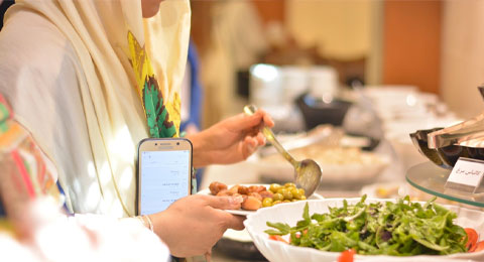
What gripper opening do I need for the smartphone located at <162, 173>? 8 centimeters
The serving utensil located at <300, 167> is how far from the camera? 153 centimeters
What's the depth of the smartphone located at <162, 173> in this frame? 138 centimeters
